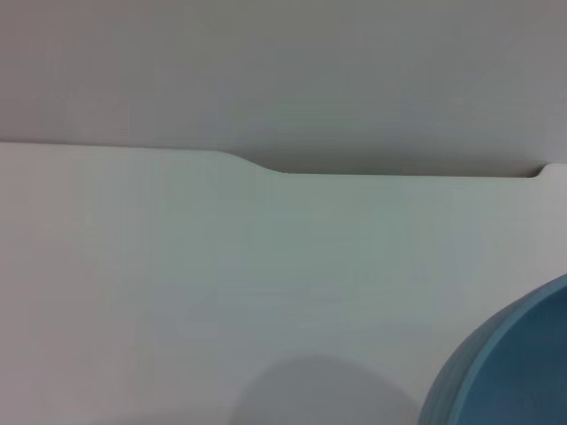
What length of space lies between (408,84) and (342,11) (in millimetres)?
102

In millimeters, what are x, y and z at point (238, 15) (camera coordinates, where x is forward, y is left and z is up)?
(386, 30, 129)

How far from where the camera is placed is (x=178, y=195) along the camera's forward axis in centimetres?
42.1

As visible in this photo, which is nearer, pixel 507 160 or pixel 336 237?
pixel 336 237

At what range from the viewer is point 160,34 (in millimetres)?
376

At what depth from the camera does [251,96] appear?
1.453 ft

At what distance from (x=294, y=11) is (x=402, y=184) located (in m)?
0.197

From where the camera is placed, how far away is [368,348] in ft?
1.244

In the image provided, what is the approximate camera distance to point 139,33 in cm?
37.0

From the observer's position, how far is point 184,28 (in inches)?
14.94

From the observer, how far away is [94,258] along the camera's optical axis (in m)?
0.359

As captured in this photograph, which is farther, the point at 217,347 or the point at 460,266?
the point at 460,266

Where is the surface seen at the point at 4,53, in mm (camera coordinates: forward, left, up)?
(351, 167, 95)

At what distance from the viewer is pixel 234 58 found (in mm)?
411

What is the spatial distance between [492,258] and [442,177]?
100 millimetres

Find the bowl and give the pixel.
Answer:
(524, 376)

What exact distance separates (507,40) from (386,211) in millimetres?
168

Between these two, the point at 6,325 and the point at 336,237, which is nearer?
the point at 6,325
